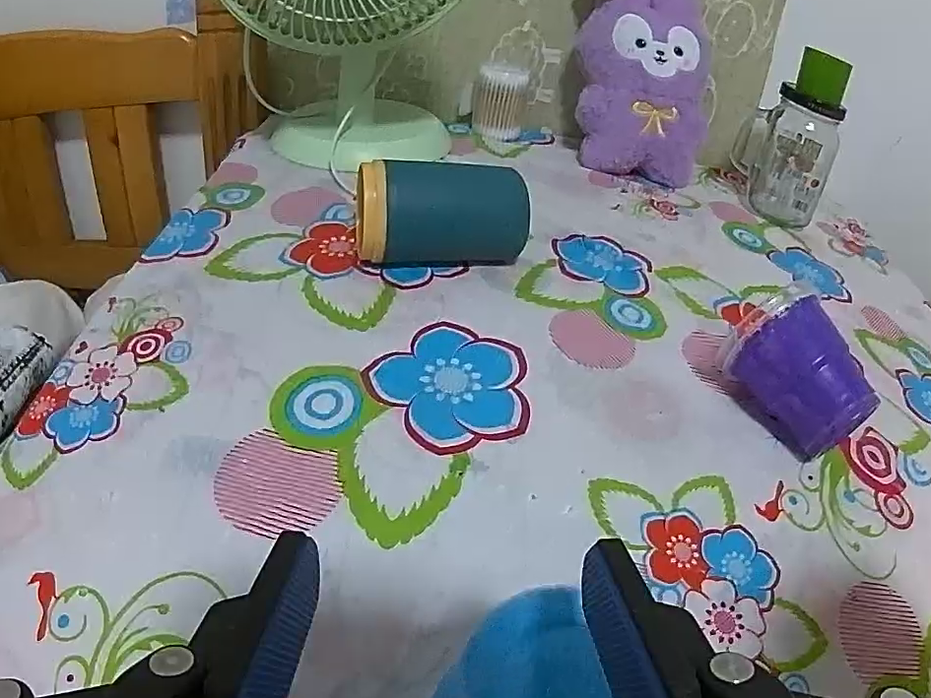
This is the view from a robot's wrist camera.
Zoomed in at the top of this image and scrolling down, which of the green lid or the purple cup comes into view first?
the green lid
For a time-of-flight sensor at the lens, would the purple cup or the green lid return its echo later? Answer the green lid or the purple cup.
the green lid
If a lamp at the camera lit two equally pale objects, which would get less light, the purple cup or the green lid?
the green lid
